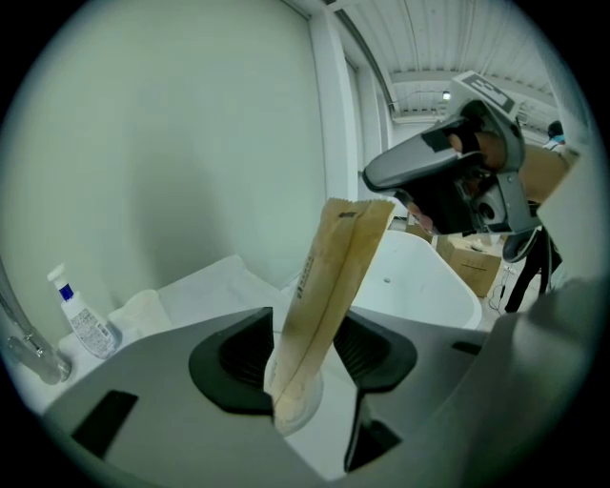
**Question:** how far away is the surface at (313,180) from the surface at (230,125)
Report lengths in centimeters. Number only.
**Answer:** 51.0

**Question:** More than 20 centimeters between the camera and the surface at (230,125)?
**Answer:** yes

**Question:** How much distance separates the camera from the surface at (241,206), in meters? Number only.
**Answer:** 0.481

